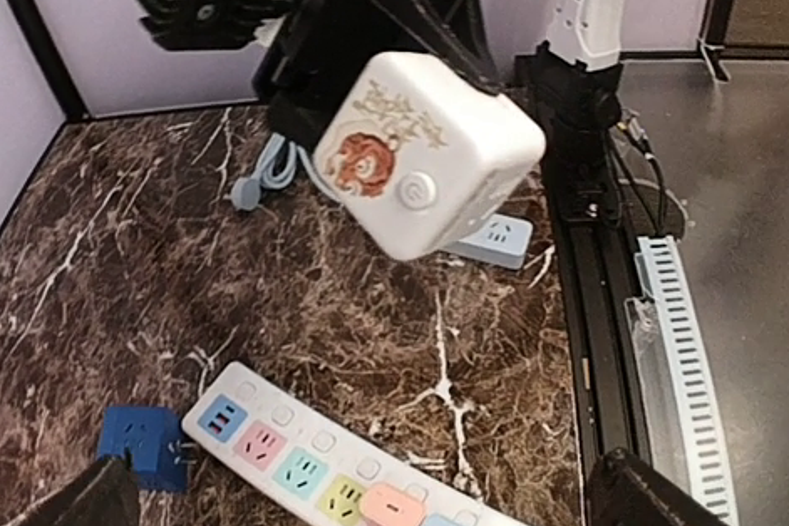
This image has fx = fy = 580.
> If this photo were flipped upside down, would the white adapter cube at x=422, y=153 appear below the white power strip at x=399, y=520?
yes
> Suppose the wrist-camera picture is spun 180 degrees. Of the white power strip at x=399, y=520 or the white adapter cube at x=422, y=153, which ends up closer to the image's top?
the white power strip
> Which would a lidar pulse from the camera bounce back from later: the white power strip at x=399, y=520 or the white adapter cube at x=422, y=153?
the white power strip
